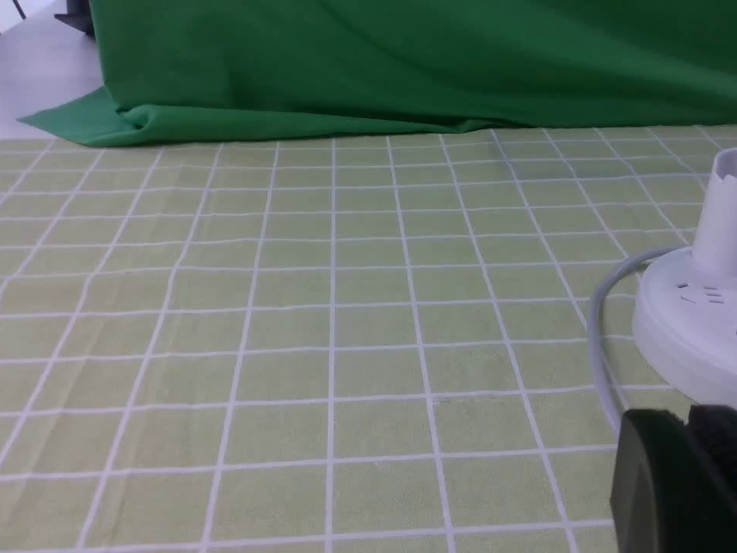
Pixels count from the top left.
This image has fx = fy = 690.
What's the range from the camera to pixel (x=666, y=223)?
0.490 m
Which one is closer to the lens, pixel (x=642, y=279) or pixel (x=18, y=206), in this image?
pixel (x=642, y=279)
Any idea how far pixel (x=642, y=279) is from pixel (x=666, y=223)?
0.130 m
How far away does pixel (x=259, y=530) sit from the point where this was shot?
0.290 m
